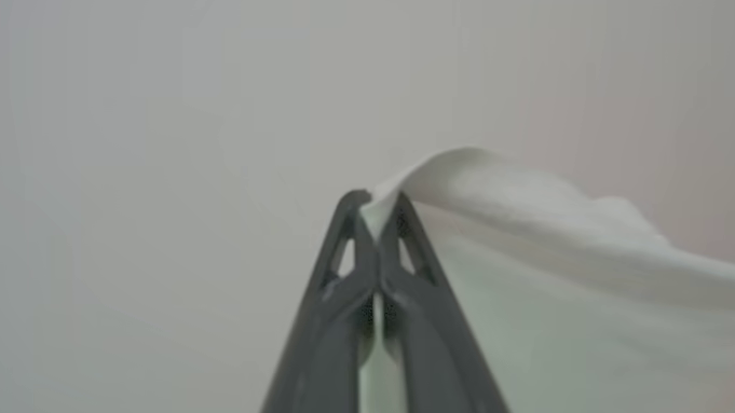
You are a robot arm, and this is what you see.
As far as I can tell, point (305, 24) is 33.0cm from the camera.
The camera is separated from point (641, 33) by 32.2cm.
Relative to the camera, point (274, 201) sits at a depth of 35.4cm.
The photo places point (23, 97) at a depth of 32.9cm.
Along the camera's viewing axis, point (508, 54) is 33.0cm out.
